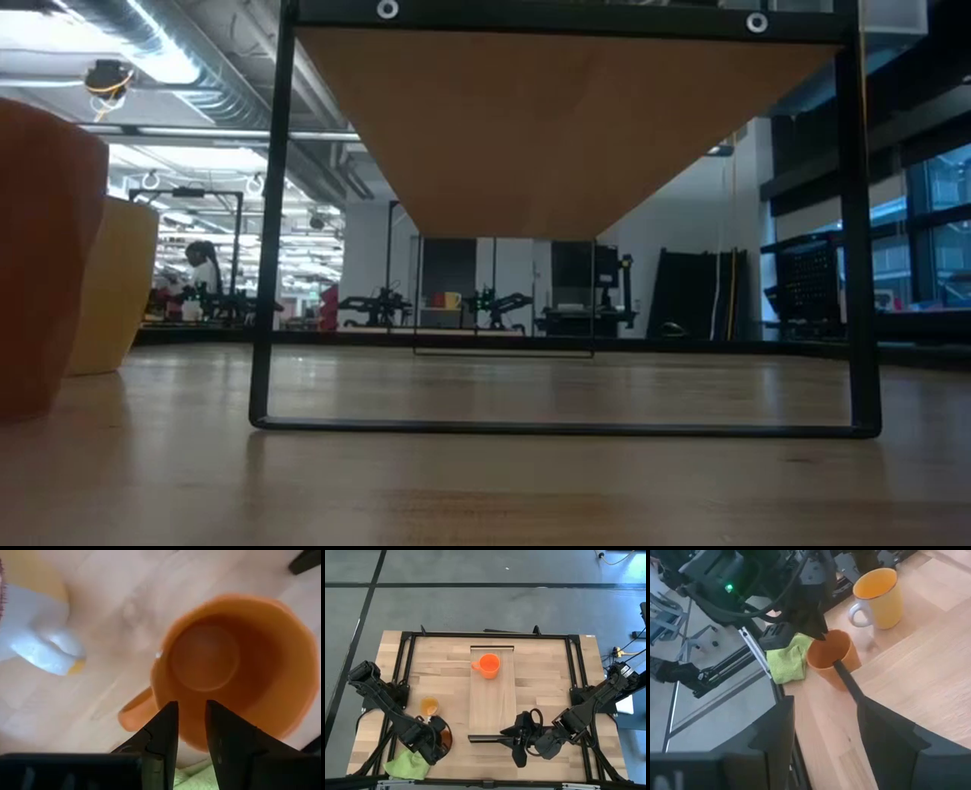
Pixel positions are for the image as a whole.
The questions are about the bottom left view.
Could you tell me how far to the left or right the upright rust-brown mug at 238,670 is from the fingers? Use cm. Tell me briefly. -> About 5.0 centimetres right.
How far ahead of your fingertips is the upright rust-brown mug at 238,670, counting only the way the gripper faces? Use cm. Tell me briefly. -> About 7.6 centimetres.
